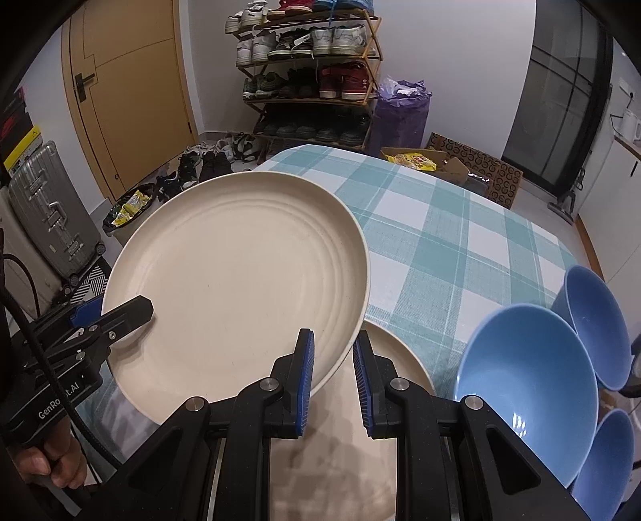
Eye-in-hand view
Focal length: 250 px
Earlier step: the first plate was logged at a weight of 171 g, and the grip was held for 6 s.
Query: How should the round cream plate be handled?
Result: Grip the rim firmly and keep it steady
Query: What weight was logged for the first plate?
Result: 171 g
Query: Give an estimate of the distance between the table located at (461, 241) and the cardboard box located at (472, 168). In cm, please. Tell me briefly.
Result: About 87.7 cm, straight-line.
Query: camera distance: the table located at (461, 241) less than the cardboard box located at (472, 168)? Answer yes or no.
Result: yes
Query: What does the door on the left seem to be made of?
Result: Wood
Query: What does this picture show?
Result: Black grippers are near cream plates and blue bowls at a table with a checked cloth, with a shoe rack, a door and a suitcase in the background.
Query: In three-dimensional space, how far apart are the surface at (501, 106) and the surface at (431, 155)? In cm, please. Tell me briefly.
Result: Around 45.9 cm, point to point.
